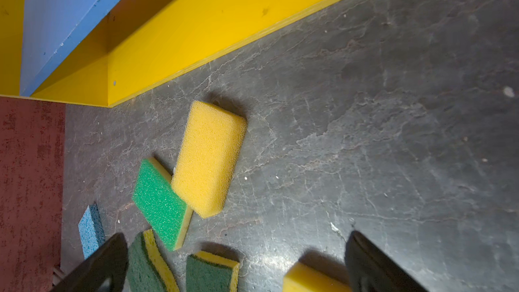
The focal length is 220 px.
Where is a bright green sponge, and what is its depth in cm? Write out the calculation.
Position in the image: (167, 212)
Edge pixels: (139, 170), (185, 235)
Size in pixels = √((185 - 139)² + (235 - 170)²) = 80 px
Real size ≈ 11.8 cm
Distance from the camera = focal length · real size / size in pixels = 220 · 11.8 / 80 = 32.5 cm
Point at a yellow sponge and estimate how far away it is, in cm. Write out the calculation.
Position in the image: (216, 129)
Edge pixels: (191, 207), (221, 109)
Size in pixels = √((221 - 191)² + (207 - 109)²) = 102 px
Real size ≈ 11.3 cm
Distance from the camera = focal length · real size / size in pixels = 220 · 11.3 / 102 = 24.4 cm
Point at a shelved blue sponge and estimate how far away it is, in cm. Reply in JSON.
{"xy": [89, 226], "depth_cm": 46.2}
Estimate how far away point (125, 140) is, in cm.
42.2
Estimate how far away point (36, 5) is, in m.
0.308
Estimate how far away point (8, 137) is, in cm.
60.2
